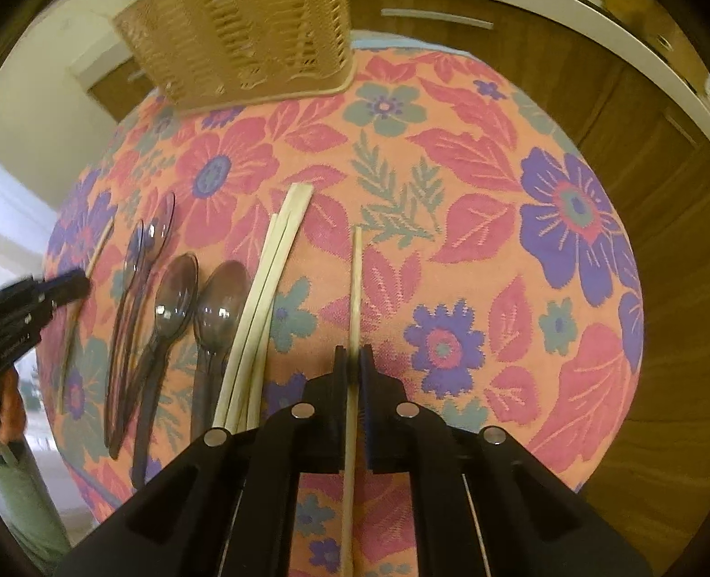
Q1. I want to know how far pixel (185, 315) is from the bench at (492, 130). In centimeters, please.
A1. They're about 23.1 cm apart.

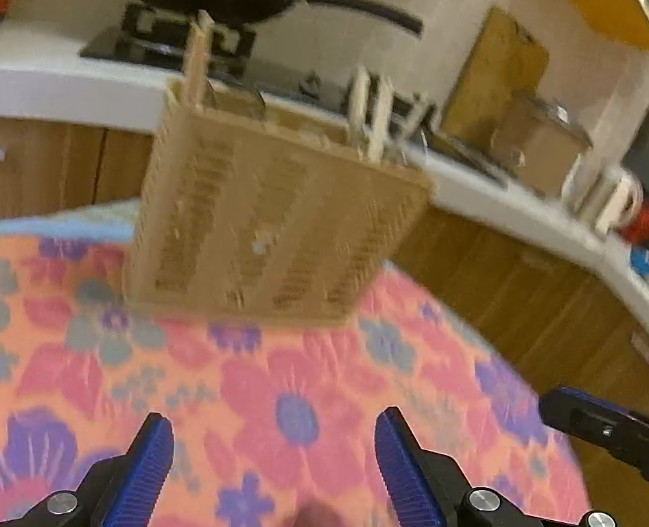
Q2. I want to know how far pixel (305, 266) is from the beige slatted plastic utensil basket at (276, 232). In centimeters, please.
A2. They're about 4.0 cm apart.

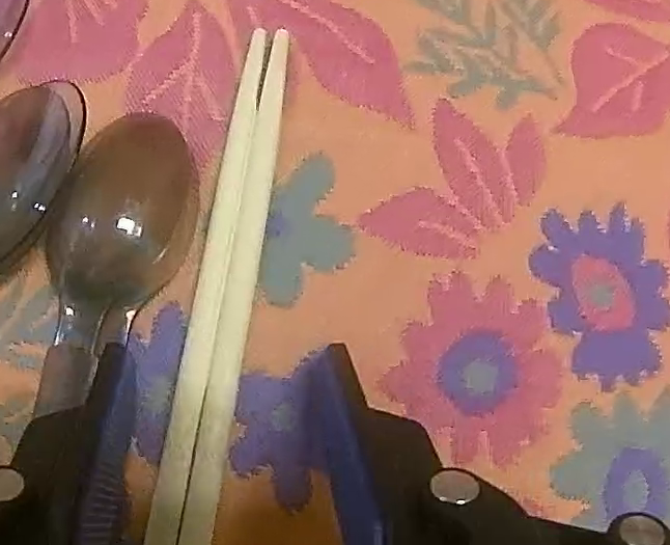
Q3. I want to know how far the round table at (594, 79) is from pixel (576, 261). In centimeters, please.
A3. They're about 5.9 cm apart.

